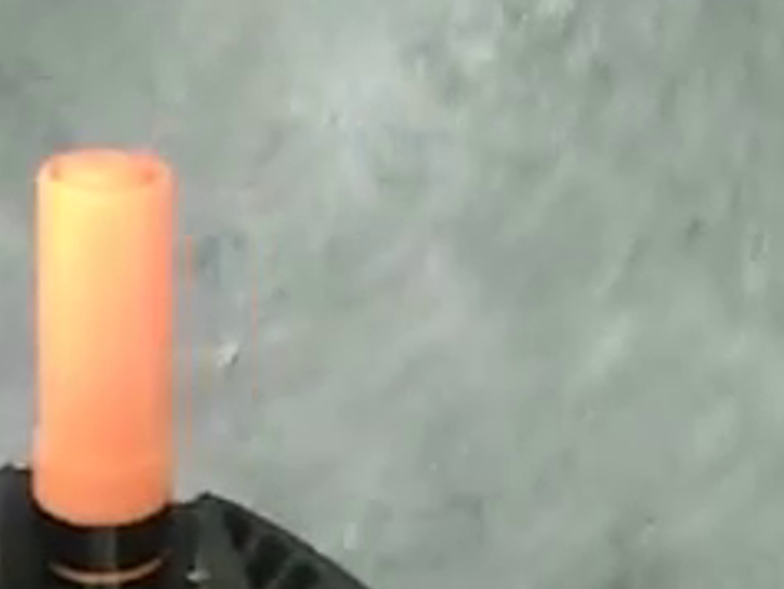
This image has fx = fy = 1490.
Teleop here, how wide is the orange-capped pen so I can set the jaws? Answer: About 1.2 centimeters.
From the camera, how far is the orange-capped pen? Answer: It's 12.2 centimeters away.
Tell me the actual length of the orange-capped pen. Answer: I'd put the orange-capped pen at 3.2 centimeters.
